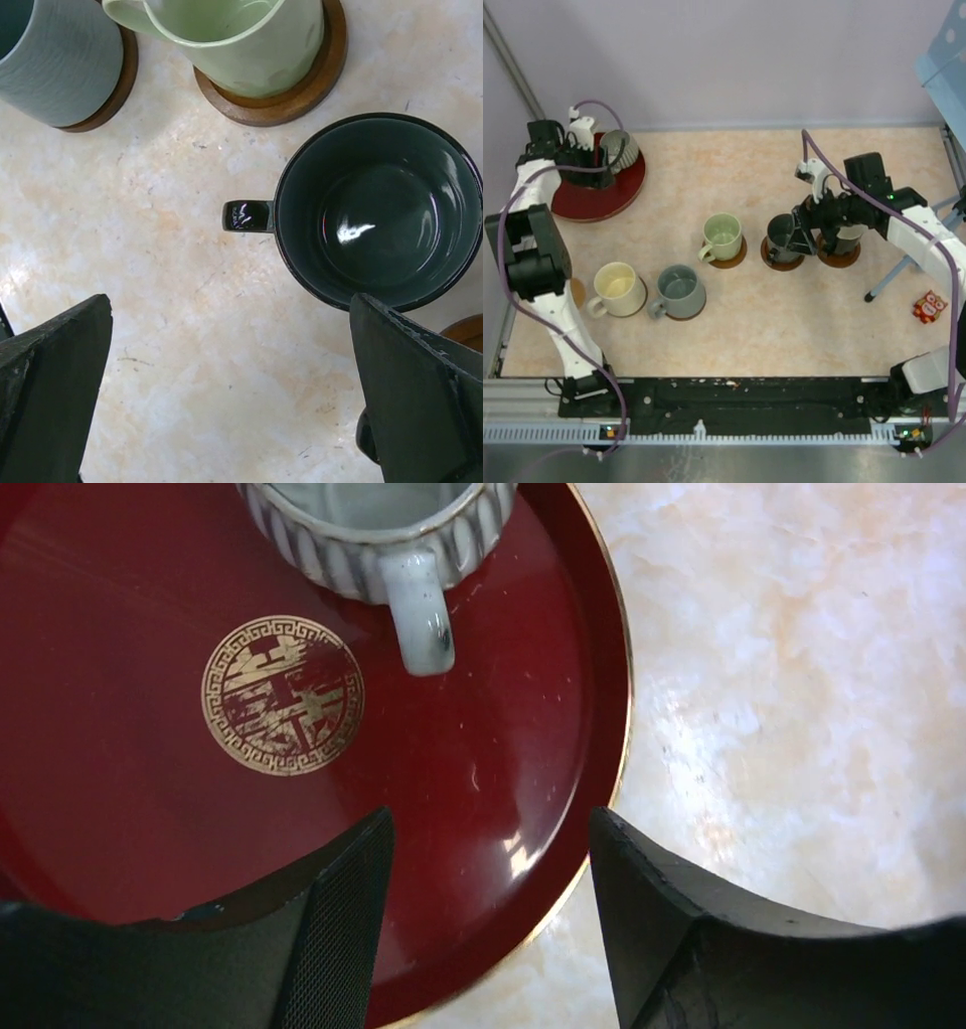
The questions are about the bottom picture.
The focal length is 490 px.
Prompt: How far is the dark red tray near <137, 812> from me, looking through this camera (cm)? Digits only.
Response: 21.5

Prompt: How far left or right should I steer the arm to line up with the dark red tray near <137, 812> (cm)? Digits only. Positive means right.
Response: -15.6

